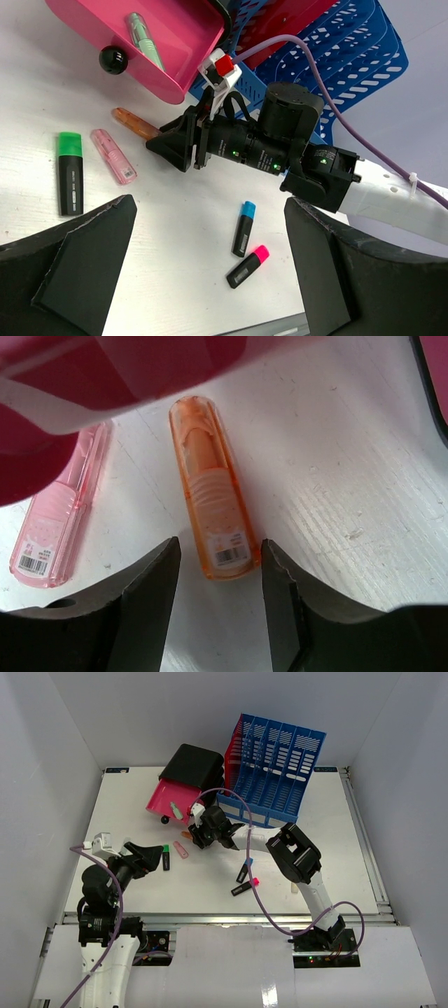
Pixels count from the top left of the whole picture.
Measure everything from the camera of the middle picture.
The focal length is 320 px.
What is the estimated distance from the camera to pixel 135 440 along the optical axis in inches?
6.12

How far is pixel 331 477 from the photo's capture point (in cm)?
14.5

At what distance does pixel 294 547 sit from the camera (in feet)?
0.476

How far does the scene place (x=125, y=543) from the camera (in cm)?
15.3

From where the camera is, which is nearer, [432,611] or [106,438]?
[432,611]

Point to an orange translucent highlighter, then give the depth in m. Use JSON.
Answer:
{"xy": [206, 474], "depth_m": 0.141}

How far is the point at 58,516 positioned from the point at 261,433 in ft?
0.326

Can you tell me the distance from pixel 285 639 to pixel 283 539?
64mm

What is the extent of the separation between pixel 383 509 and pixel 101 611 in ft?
0.408

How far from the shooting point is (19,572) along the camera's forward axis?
14.5 cm

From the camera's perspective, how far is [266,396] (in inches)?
5.91

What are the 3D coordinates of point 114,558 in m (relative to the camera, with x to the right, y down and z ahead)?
(-0.052, 0.026, 0.153)

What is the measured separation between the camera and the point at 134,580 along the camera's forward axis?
9.4cm

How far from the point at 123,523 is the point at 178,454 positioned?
43 millimetres

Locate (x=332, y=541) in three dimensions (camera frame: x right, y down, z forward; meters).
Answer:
(0.049, 0.017, 0.144)

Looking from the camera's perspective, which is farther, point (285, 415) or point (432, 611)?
point (285, 415)

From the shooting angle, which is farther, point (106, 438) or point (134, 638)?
point (106, 438)

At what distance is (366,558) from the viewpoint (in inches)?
5.57
